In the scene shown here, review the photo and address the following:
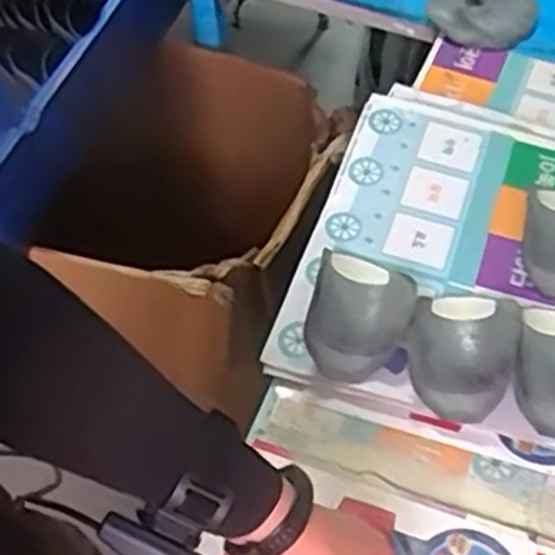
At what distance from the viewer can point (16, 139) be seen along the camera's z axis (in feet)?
3.463

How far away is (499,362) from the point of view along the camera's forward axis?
30.58 inches

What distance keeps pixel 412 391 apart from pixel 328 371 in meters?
0.084

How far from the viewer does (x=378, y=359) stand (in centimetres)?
81.0

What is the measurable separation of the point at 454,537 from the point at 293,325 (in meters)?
0.258

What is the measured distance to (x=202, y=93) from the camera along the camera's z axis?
1.455 meters

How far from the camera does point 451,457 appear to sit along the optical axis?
0.760m

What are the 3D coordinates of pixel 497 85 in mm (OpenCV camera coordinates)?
(288, -250, 1085)

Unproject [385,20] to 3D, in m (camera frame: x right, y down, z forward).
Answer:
(0.158, -0.365, 1.210)

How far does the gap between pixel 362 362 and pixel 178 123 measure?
80.8 centimetres

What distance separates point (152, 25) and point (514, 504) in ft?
3.286

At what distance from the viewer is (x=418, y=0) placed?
3.830 feet

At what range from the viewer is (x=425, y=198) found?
36.92 inches

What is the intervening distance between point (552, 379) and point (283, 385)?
260 millimetres

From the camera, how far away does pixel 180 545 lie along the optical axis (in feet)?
1.753

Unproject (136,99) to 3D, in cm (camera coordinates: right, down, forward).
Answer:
(-23.8, -30.7, 150.9)

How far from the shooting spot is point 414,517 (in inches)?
28.42

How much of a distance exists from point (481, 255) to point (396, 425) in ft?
0.733
